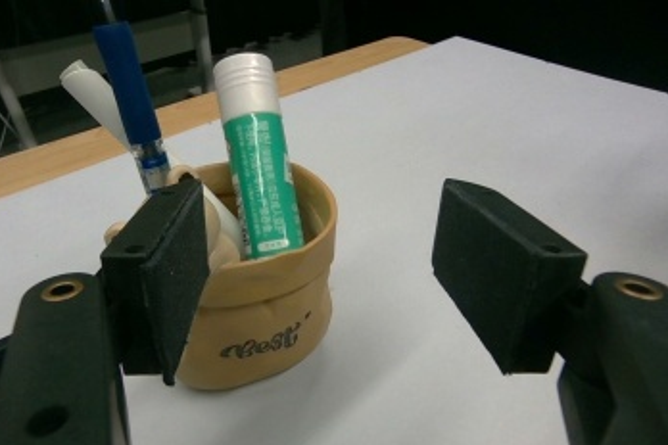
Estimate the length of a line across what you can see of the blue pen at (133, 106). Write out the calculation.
Real size ≈ 1.1 cm
Opposite edges: (120, 111), (151, 100)
Apparent size = √((151 - 120)² + (111 - 100)²) = 33 px
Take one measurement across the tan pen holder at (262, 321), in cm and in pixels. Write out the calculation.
Real size ≈ 9.5 cm
Opposite edges: (204, 389), (337, 212)
Apparent size = √((337 - 204)² + (389 - 212)²) = 221 px
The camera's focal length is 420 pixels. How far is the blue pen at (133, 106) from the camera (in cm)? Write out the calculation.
Distance from the camera = focal length × real size / apparent size = 420 × 1.1 / 33 = 14.0 cm
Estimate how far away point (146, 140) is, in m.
0.146
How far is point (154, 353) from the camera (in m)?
0.078
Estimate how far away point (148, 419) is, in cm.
17.9
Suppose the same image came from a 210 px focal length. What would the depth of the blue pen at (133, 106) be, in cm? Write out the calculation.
Distance from the camera = focal length × real size / apparent size = 210 × 1.1 / 33 = 7.0 cm
